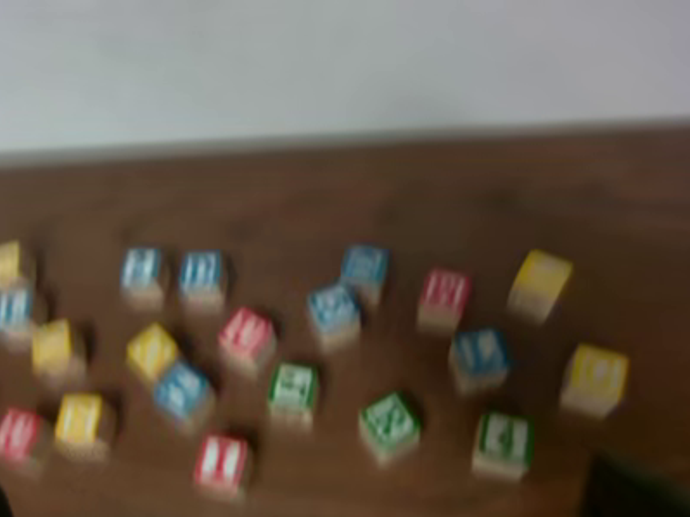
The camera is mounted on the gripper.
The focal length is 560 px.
In the camera image, the wooden cube at column 599, row 365 is absent from which side of the yellow-topped cube at column 153, row 348: right or left?
left

From the camera's angle, does the yellow-topped cube at column 153, row 348 head right if it's pushed away from the wooden cube at column 599, row 365?
no

